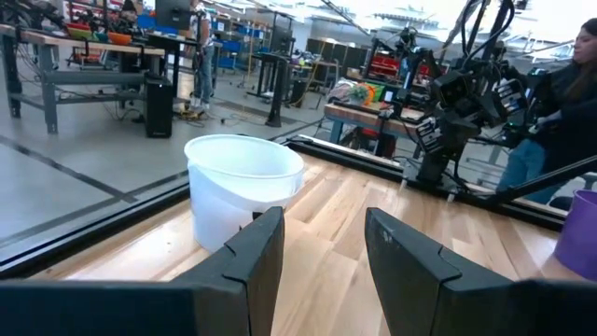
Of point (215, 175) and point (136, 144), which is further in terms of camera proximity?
point (136, 144)

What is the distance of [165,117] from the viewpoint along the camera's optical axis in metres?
3.322

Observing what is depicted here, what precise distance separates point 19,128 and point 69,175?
117.3 centimetres

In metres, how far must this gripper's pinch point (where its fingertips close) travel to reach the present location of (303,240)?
0.332

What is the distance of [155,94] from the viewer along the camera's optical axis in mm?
3191

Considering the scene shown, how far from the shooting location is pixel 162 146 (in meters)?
3.126

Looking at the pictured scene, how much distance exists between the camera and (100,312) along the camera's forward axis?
0.115 feet

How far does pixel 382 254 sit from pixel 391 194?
0.598 m

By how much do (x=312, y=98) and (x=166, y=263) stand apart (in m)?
5.310

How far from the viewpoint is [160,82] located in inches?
126.20

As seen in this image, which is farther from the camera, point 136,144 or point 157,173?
point 136,144

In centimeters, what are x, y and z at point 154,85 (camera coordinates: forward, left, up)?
(315.3, 153.3, 89.4)

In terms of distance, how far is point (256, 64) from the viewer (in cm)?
523.7

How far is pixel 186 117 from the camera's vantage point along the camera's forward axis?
166.34 inches

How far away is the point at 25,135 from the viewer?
2.678m

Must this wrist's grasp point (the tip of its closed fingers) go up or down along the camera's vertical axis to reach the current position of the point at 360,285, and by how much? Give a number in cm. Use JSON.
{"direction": "down", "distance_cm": 12.0}

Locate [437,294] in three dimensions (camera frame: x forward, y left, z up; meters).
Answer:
(0.062, -0.028, -0.025)

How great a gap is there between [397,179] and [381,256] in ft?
2.263

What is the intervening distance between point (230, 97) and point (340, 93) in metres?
3.717

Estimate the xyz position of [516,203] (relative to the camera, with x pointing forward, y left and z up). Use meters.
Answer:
(0.693, -0.500, -0.077)

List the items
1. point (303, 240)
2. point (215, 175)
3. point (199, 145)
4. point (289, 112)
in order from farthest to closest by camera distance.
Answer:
point (289, 112)
point (303, 240)
point (199, 145)
point (215, 175)

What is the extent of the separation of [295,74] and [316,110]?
2.743 feet

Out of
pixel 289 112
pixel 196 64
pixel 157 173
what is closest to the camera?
pixel 157 173

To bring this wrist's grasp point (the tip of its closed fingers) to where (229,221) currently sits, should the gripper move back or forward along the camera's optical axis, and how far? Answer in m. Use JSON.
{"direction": "forward", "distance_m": 0.233}

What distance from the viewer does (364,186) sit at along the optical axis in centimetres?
67.8

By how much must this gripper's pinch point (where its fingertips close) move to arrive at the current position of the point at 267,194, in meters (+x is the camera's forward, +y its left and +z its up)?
(0.224, 0.047, -0.007)

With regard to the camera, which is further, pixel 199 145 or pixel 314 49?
pixel 314 49
